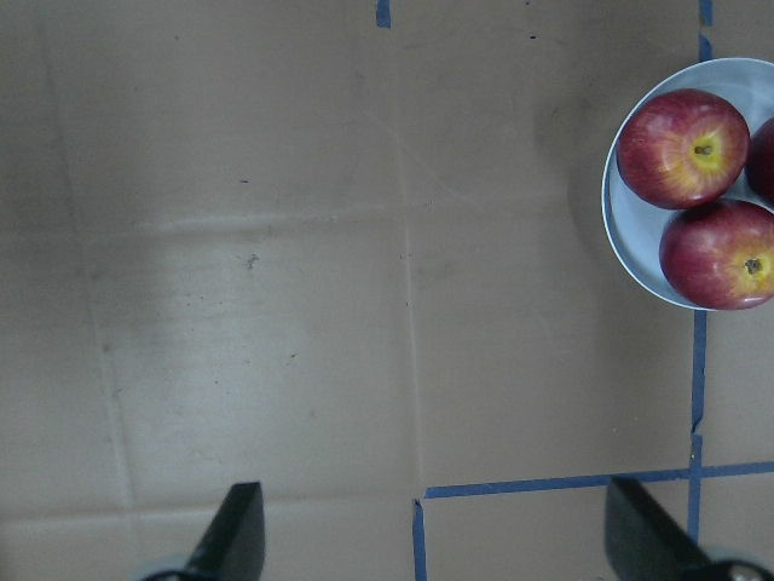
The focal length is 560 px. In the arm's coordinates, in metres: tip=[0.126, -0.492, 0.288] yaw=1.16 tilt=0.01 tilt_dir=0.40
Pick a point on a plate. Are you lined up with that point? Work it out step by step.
Plate: at (623, 231)
Going straight down, the gripper lands at: (403, 323)
Error right in the image: about 0.167 m
Error up in the image: about 0.068 m
Image right, in the arm's axes = (cos(yaw), sin(yaw)) = (cos(1.16), sin(1.16)) = (0.399, 0.917)
Image up, in the arm's axes = (-sin(yaw), cos(yaw)) = (-0.917, 0.399)
Move = error right * image right + error up * image up = 0.167 * (0.399, 0.917) + 0.068 * (-0.917, 0.399) = (0.004, 0.180) m
Goal = tip + move = (0.126, -0.492) + (0.004, 0.180) = (0.130, -0.312) m
Distance to move = sqrt(0.004^2 + 0.180^2) = 0.180 m
Lined up (within 0.02 m)? 0.180 >= 0.02, so no
